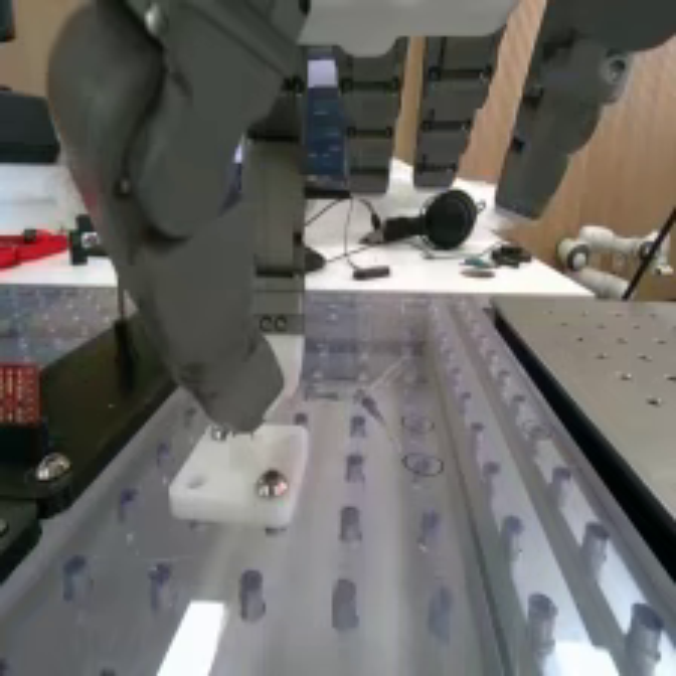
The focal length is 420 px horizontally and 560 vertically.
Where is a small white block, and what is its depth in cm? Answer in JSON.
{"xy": [215, 484], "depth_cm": 13.2}
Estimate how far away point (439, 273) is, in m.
0.72
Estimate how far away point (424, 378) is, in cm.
21.5
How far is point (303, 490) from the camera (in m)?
0.14
